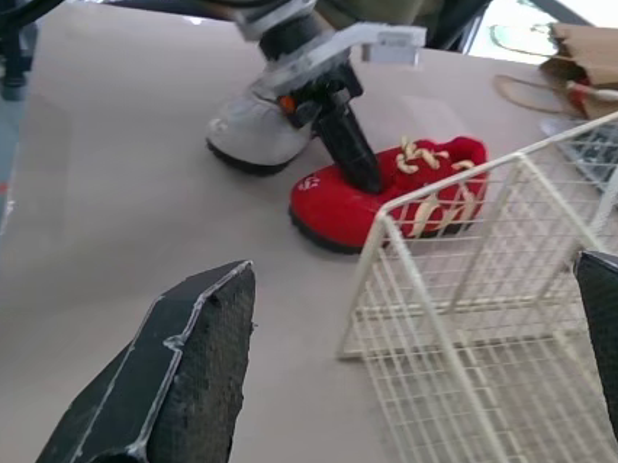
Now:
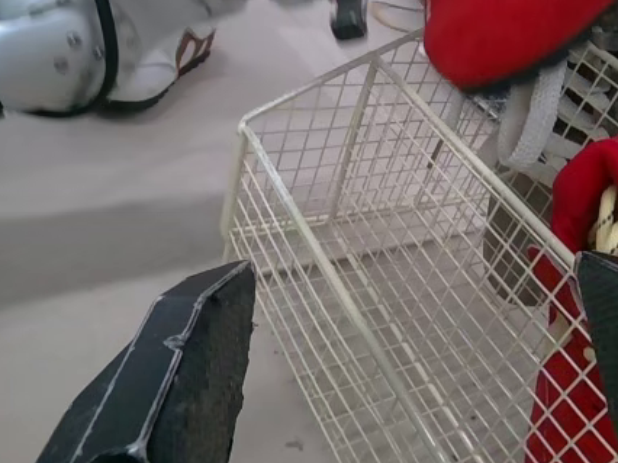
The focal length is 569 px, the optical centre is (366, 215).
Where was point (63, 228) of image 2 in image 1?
hidden
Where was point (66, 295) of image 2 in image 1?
hidden
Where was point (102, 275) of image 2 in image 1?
hidden
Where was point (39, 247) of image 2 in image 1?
hidden
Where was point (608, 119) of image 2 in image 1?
out of view
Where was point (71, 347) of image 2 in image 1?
hidden
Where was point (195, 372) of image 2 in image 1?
on the gripper
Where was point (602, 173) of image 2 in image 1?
out of view
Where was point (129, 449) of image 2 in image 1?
on the gripper
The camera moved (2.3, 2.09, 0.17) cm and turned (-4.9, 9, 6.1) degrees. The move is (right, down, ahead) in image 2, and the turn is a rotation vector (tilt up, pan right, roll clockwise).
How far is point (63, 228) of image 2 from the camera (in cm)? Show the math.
In image 1: hidden, so can't triangulate
Depth by eye ≈ 31.7 cm
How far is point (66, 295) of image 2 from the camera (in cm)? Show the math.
In image 1: hidden, so can't triangulate
Depth by eye ≈ 28.6 cm
